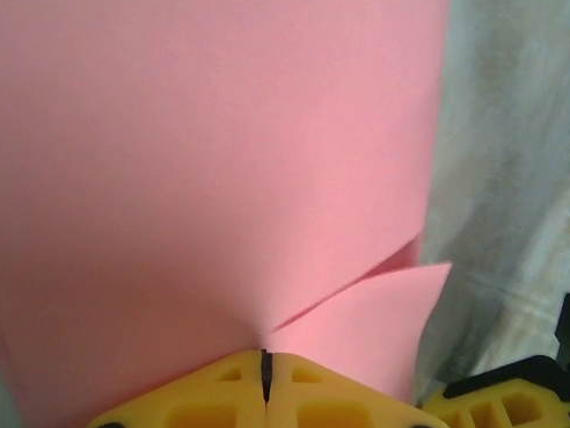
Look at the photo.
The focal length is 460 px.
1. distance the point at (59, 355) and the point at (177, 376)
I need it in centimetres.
2.4 cm.
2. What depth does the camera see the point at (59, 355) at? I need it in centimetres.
6.6 cm.
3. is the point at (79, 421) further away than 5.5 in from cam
No.
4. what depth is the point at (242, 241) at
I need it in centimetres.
8.6 cm.
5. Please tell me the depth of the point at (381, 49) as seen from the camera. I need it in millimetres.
101 mm.
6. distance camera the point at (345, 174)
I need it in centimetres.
10.3 cm.
